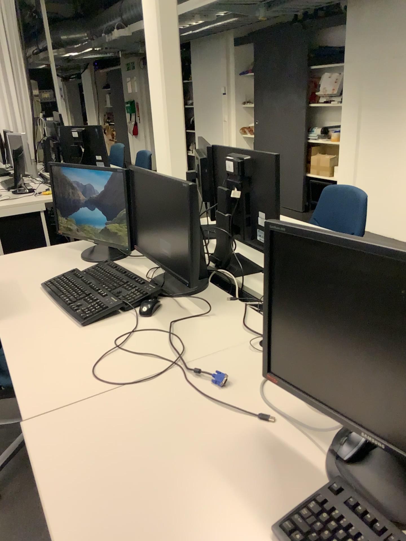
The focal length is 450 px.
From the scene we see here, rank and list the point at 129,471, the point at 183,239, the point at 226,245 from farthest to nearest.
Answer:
the point at 226,245 → the point at 183,239 → the point at 129,471

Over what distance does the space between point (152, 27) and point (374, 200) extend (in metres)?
2.70

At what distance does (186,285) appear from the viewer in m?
1.70

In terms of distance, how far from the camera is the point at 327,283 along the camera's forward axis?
2.68 ft

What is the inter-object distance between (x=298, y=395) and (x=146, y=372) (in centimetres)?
42

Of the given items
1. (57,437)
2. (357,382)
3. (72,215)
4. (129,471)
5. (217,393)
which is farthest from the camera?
(72,215)

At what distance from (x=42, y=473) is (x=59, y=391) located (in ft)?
0.90

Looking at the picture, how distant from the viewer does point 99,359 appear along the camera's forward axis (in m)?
1.32

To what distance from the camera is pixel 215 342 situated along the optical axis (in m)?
1.37

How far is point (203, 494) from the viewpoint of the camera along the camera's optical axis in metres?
0.86

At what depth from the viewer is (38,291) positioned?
71.0 inches

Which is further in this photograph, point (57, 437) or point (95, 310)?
point (95, 310)

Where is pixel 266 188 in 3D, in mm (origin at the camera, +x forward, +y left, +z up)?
(1633, -234, 279)

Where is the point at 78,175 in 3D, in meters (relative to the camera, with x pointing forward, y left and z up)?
(2.18, 0.60, 0.43)

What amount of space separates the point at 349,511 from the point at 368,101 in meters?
4.32

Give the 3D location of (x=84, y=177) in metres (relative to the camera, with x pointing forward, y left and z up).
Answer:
(2.14, 0.56, 0.42)

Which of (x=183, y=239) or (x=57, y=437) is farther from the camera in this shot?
(x=183, y=239)

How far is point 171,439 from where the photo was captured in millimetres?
999

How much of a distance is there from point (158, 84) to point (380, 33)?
2.17m

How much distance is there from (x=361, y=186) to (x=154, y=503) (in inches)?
170

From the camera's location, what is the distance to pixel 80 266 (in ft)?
6.59

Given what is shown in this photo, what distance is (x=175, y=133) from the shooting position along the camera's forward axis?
3.57 meters

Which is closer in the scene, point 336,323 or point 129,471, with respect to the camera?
point 336,323
